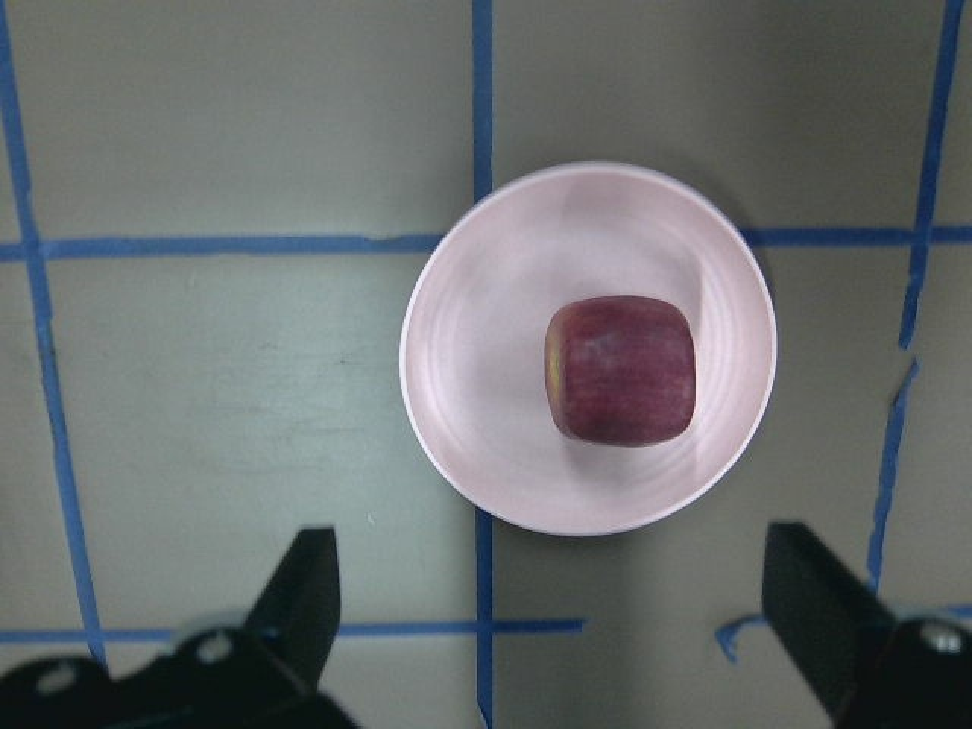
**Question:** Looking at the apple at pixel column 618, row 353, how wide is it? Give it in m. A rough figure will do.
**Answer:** It measures about 0.07 m.

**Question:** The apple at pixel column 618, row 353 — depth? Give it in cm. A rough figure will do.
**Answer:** The apple at pixel column 618, row 353 sits about 32 cm away.

